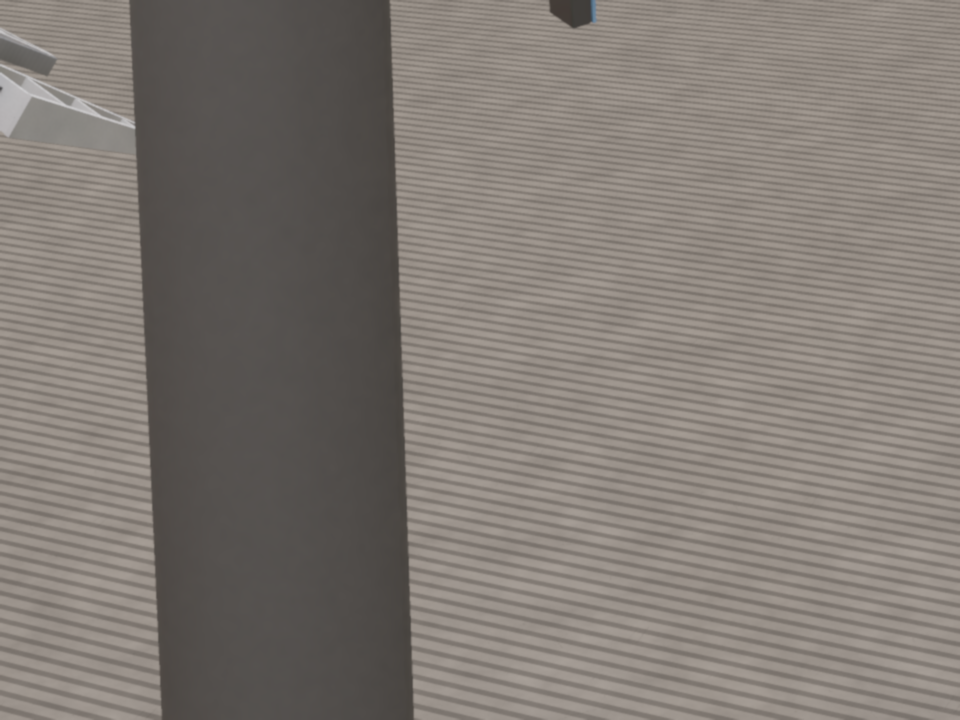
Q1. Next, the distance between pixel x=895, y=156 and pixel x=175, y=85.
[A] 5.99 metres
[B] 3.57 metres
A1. B

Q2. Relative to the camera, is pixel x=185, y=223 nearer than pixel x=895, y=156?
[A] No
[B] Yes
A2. B

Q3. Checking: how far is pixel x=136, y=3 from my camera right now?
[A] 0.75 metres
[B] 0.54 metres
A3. A

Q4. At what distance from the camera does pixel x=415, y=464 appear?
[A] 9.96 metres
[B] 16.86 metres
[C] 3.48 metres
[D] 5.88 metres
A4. C

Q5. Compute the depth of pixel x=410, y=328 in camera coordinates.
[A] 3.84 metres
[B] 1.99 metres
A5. A

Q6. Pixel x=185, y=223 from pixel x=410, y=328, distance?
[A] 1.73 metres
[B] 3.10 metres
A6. B

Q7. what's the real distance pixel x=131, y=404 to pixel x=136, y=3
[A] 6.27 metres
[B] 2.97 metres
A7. B

